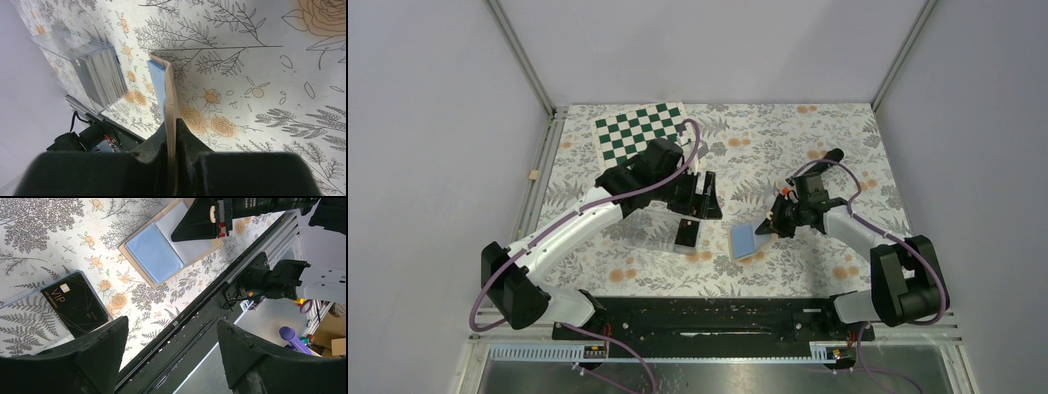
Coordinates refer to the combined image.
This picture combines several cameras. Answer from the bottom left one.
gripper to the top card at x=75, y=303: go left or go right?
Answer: left
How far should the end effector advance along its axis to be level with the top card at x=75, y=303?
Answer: 74mm ahead.
